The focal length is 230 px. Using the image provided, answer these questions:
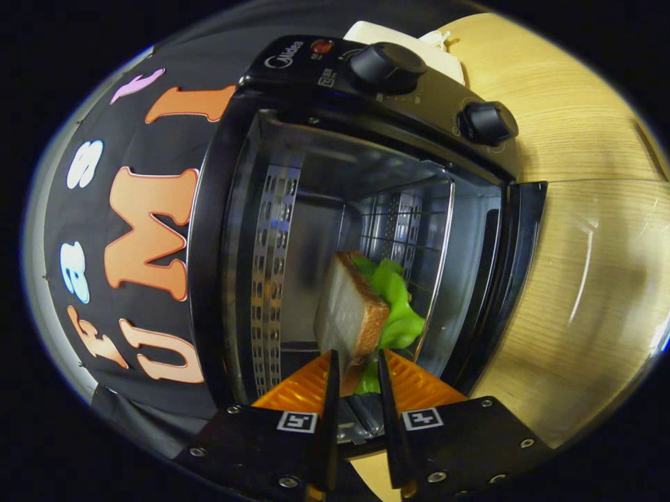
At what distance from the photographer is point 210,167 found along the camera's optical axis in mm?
72

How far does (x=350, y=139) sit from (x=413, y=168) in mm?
45

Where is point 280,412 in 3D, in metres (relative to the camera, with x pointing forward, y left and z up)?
(0.061, 0.021, -0.066)

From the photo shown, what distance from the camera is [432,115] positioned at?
76 millimetres

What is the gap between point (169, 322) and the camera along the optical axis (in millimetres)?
487

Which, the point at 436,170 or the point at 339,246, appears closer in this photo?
the point at 436,170

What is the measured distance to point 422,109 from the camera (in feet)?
0.24

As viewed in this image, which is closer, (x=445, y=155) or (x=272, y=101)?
(x=272, y=101)

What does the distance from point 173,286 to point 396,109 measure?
62.6 centimetres

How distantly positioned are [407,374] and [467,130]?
0.14 m

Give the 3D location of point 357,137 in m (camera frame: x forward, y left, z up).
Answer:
(0.091, -0.009, 0.059)

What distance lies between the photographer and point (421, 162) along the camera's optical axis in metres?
0.11

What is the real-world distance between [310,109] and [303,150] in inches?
1.43

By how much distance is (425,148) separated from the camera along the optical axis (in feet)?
0.30

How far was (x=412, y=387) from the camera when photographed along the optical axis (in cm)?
8.3

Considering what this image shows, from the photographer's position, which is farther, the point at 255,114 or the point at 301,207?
the point at 301,207

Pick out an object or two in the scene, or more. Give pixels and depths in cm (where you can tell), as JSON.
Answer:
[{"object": "sandwich", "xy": [352, 314]}, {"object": "light wooden tabletop", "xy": [569, 90]}, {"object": "wire rack", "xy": [397, 230]}, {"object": "black toaster oven", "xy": [386, 104], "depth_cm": 7.1}]

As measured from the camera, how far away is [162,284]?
0.47m
